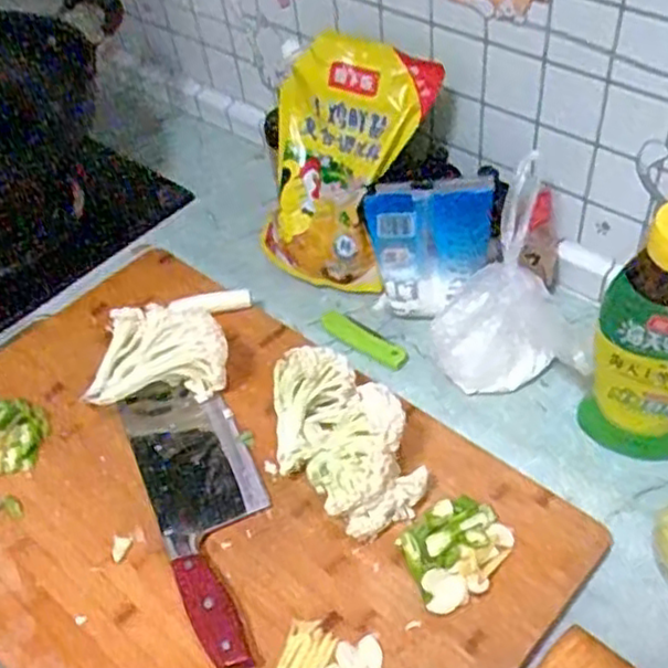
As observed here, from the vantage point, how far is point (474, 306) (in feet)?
2.13

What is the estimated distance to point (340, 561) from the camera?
0.58 meters

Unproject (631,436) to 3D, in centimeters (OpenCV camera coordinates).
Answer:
(24.9, 8.6, 62.5)

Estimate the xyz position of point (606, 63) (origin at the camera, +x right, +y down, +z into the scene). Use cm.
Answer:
(22.3, -22.0, 63.0)

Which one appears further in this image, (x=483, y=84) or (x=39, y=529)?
(x=483, y=84)

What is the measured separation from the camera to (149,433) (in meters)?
0.72

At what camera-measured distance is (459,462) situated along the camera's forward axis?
2.051 ft

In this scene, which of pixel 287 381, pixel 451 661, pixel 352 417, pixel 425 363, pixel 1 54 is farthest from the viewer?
pixel 1 54

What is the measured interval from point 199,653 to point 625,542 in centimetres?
33.4

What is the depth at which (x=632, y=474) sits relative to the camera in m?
0.63

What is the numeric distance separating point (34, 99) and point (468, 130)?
1.520 ft

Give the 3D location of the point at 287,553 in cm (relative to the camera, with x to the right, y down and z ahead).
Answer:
(-3.6, 17.2, 59.0)

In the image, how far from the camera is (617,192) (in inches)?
27.51

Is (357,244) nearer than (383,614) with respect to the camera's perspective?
No

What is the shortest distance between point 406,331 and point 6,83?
0.50 m

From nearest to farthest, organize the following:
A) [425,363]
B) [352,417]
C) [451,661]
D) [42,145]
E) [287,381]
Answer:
[451,661]
[352,417]
[287,381]
[425,363]
[42,145]

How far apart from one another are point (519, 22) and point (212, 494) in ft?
1.55

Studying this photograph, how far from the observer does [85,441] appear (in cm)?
68.8

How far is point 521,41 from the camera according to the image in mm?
669

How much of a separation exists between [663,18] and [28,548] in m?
0.64

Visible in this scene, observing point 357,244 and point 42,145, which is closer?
point 357,244

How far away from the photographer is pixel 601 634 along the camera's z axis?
546 millimetres

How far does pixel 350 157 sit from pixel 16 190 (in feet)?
1.44
